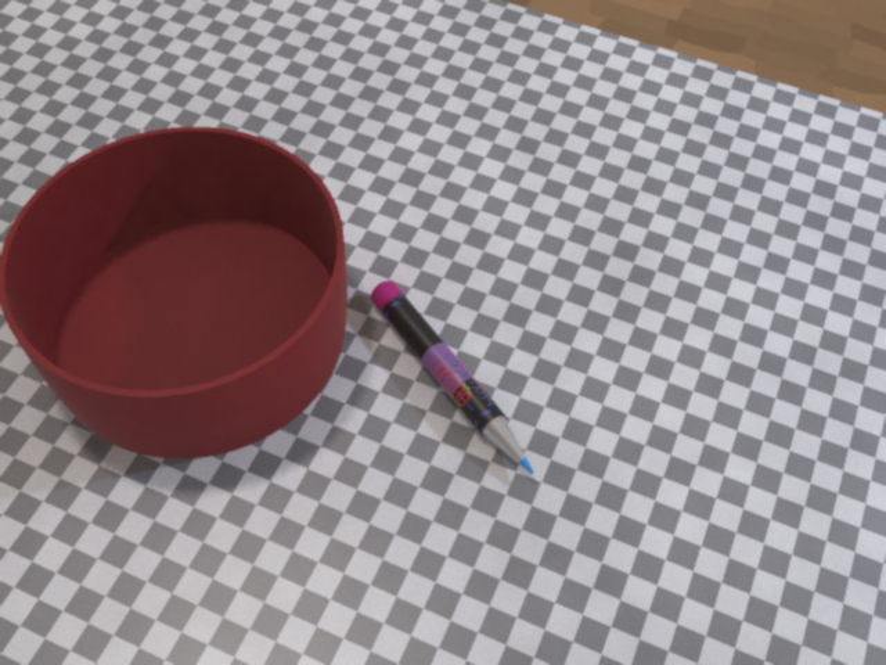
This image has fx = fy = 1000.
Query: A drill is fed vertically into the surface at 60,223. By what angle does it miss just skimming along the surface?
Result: 2°
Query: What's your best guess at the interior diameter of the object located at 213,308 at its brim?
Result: 4.1 inches
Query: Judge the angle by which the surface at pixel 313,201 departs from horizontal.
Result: 89°
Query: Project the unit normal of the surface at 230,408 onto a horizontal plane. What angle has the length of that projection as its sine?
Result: 88°
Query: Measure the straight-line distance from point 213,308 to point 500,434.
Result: 4.5 inches
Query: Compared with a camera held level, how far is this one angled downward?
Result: 56°
